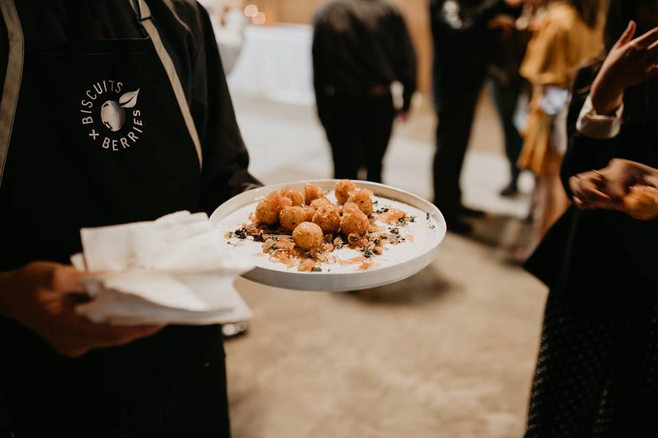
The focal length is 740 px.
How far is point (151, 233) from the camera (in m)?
0.775
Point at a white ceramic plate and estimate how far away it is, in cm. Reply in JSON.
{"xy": [340, 274], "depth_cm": 81.9}
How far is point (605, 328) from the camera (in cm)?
103.2
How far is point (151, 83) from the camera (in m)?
0.867
